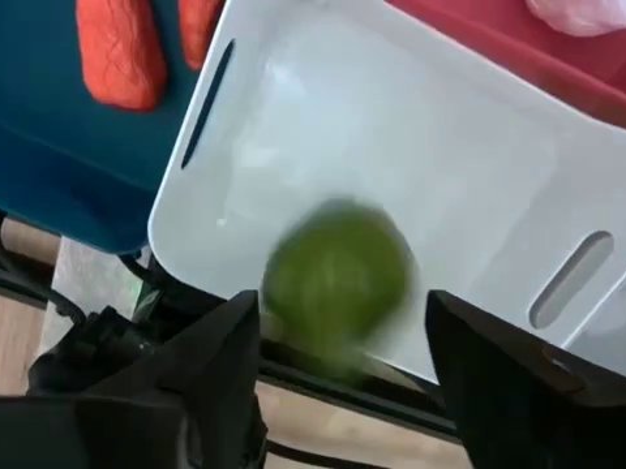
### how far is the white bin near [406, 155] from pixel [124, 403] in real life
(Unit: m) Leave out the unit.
0.221

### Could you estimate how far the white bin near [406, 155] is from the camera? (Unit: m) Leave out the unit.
0.243

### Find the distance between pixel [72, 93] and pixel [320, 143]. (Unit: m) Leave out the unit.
0.137

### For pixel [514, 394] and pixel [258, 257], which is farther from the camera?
pixel [258, 257]

